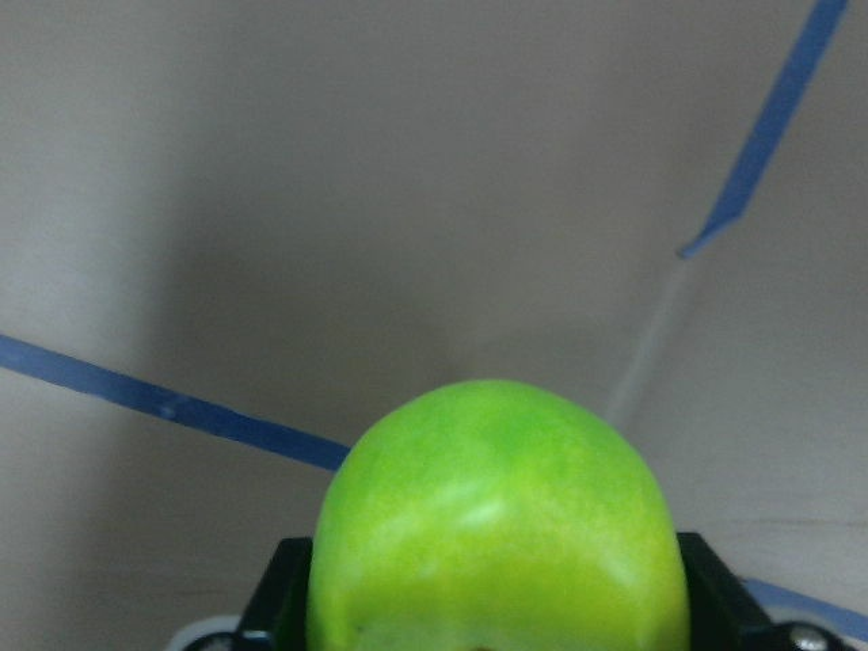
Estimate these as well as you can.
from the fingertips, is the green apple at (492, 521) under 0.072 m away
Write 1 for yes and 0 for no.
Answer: 1
